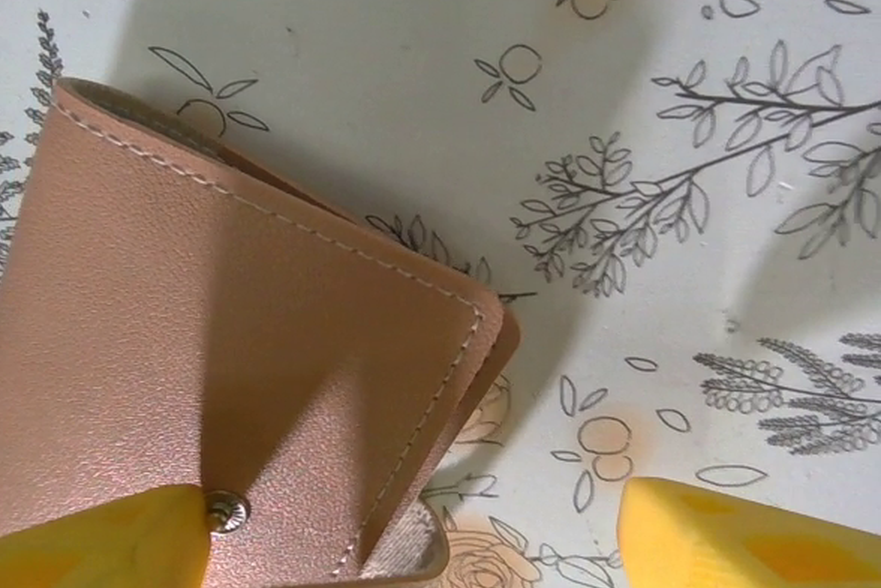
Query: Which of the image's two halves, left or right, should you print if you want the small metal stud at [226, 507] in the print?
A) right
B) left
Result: B) left
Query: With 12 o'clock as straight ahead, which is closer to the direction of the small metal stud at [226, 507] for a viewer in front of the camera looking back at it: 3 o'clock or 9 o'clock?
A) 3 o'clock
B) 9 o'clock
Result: A) 3 o'clock
